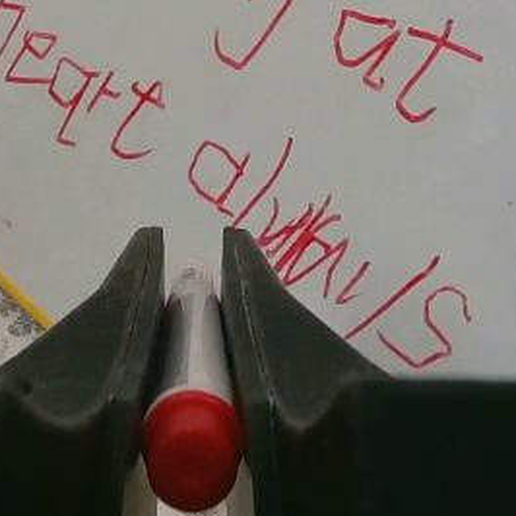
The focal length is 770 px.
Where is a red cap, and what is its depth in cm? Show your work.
Pixel: (193, 429)
Endpoints: (193, 390), (193, 511)
Apparent span = 511 - 390 = 121 px
Actual span ≈ 1.1 cm
Depth = focal length * actual span / apparent span = 770 * 1.1 / 121 = 7.0 cm
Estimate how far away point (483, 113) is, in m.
0.273
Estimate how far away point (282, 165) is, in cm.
31.4
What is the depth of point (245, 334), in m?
0.096
